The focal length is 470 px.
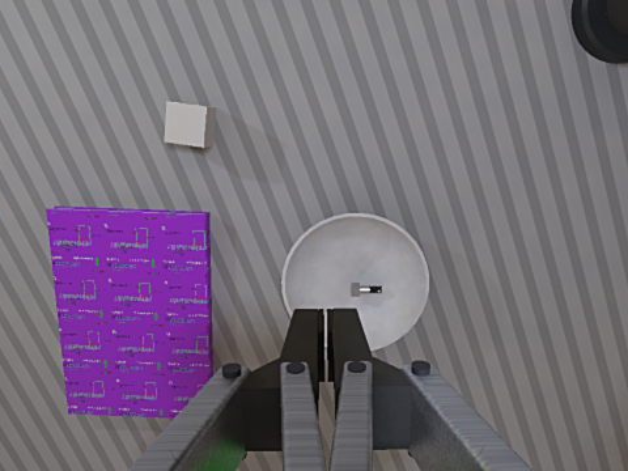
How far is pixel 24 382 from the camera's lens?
490 mm

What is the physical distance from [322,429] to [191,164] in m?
0.302

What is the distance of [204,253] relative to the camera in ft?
1.425

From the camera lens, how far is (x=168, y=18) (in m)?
0.400

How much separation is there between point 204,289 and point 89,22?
0.826 feet

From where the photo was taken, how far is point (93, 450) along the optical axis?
0.508m

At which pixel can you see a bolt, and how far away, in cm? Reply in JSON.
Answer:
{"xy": [364, 289], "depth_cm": 43.8}

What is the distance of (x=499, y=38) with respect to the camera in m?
0.394

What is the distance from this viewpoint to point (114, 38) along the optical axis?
40.6cm

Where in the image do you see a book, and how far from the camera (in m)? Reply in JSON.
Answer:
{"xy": [132, 308], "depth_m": 0.450}

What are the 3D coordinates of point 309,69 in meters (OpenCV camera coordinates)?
(-0.004, -0.143, 0.406)

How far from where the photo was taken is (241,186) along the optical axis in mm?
433

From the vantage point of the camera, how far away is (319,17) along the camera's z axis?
1.298 ft

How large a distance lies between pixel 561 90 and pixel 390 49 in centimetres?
15.4

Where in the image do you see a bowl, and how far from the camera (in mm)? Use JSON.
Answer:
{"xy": [364, 263], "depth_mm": 442}

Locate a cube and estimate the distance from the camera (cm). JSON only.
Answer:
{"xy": [190, 124], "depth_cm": 38.8}

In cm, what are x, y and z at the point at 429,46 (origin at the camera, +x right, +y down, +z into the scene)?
(9.9, -16.2, 39.8)

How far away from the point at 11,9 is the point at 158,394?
37.2 cm
